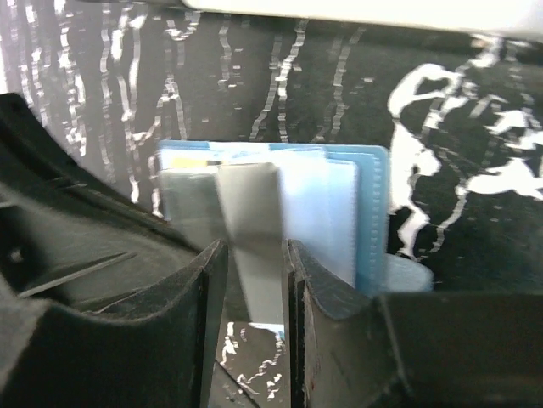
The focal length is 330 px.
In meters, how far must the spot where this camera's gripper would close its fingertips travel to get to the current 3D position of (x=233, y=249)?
0.02

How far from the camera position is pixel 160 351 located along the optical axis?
5.4 cm

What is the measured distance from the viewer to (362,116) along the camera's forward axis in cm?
12.4

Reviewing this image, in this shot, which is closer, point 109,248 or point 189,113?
point 109,248

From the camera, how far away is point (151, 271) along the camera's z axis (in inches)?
6.03

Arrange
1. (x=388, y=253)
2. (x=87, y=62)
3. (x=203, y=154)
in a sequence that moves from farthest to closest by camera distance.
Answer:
1. (x=87, y=62)
2. (x=203, y=154)
3. (x=388, y=253)

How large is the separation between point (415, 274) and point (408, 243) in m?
0.01

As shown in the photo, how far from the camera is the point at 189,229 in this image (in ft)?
0.55

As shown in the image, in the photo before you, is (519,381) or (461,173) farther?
(461,173)

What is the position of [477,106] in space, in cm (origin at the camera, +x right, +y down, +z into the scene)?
(6.1, -3.0, 9.8)

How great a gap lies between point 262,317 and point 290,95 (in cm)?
11.1

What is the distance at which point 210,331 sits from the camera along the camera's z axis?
0.10 metres

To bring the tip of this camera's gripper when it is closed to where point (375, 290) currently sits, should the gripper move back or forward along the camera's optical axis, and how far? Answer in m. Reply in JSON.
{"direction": "back", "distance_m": 0.022}

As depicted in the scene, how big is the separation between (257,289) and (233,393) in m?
0.12

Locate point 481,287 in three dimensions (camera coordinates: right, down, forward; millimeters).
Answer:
(69, 27, 109)

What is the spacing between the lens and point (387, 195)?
0.12 metres

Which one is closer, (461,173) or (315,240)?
(461,173)

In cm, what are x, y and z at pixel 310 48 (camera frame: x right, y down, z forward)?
(1.5, -6.3, 13.2)

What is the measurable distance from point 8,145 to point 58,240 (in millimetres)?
45

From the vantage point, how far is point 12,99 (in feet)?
0.48

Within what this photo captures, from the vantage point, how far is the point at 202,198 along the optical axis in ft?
0.52

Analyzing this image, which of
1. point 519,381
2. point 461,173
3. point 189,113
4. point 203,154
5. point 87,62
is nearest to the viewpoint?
point 519,381

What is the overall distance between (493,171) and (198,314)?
9.4 centimetres

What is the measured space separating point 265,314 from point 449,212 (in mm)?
104

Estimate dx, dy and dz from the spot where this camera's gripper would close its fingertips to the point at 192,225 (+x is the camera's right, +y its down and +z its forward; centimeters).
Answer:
(-3.1, -0.8, 1.6)

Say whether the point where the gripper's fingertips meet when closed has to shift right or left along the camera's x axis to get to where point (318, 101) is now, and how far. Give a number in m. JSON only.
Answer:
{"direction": "right", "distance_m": 0.027}

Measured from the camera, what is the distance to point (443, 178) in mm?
110
